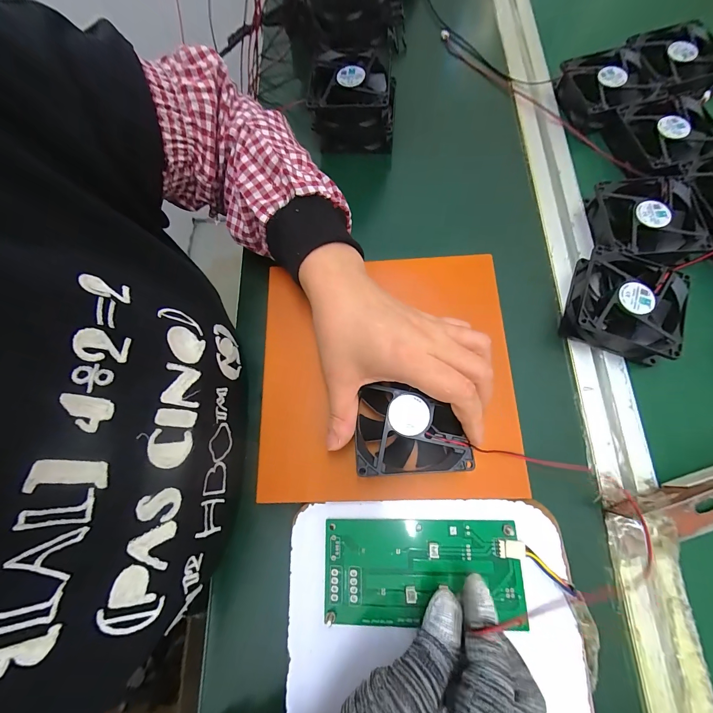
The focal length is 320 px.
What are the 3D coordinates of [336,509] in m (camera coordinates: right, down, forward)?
(-0.015, 0.116, 0.244)

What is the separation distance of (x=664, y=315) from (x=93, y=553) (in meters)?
0.423

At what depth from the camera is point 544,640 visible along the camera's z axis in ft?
0.685

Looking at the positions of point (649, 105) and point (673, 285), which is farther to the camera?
point (649, 105)

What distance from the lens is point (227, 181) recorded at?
275 mm

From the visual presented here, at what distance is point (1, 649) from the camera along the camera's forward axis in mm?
137

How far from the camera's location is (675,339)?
0.253m

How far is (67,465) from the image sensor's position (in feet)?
0.537

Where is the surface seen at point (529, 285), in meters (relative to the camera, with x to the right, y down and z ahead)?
(0.174, -0.071, 0.325)

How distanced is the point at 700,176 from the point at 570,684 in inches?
16.78

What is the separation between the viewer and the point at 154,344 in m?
0.196

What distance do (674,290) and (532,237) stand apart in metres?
0.125

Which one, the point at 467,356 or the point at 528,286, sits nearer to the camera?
the point at 467,356

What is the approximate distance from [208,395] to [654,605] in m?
0.341

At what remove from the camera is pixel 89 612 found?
159mm

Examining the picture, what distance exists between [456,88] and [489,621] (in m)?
0.549

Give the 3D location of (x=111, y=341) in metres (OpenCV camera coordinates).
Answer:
(-0.134, -0.008, 0.177)

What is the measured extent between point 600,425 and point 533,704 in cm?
19.0

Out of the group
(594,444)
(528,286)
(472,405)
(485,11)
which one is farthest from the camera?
(485,11)

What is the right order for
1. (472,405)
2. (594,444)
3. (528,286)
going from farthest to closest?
(528,286) → (594,444) → (472,405)

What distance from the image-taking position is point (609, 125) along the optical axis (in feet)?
1.114

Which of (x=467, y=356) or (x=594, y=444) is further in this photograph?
(x=594, y=444)

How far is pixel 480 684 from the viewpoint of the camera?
0.515ft
